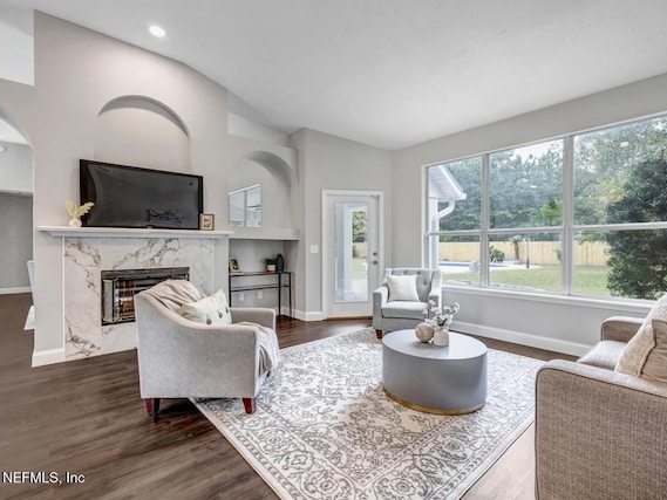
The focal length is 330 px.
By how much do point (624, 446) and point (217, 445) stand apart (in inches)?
76.1

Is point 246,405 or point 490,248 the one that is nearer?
point 246,405

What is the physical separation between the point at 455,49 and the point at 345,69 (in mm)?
1117

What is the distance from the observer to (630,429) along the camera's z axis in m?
1.19

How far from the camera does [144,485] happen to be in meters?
1.59

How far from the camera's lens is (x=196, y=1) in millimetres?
2878

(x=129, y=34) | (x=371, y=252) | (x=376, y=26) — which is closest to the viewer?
(x=376, y=26)

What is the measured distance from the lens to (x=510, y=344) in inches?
154

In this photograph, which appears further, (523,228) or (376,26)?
(523,228)

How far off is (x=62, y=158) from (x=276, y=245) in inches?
120

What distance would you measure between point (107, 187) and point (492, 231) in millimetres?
4644

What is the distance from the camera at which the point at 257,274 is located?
5.19 meters

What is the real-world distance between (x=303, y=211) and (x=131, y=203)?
232 cm

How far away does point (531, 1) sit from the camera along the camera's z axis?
7.84 feet

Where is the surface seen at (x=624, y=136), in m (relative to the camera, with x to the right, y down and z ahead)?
(2.95, -1.15, 3.37)

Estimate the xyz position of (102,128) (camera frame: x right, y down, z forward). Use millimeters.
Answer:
(-2597, -1370, 3635)

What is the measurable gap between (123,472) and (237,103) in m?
4.55

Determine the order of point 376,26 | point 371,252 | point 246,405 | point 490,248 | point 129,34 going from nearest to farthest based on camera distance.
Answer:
point 246,405 < point 376,26 < point 129,34 < point 490,248 < point 371,252

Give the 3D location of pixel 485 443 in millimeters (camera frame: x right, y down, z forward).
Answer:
(906, 1151, 1964)

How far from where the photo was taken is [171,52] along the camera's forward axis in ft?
12.4

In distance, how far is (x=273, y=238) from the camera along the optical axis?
5.06m

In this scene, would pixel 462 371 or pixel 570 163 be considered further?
pixel 570 163

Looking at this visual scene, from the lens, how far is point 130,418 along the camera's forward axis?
2206mm
